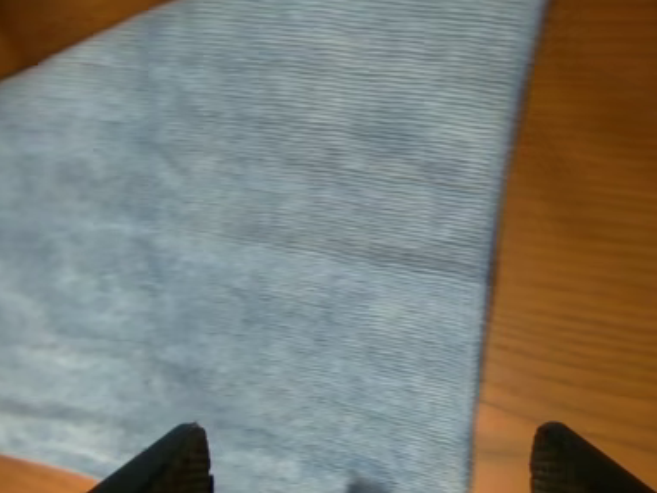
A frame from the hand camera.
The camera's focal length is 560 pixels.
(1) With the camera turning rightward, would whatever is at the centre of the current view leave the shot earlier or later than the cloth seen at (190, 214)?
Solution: later
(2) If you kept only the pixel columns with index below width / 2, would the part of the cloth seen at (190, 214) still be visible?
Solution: yes
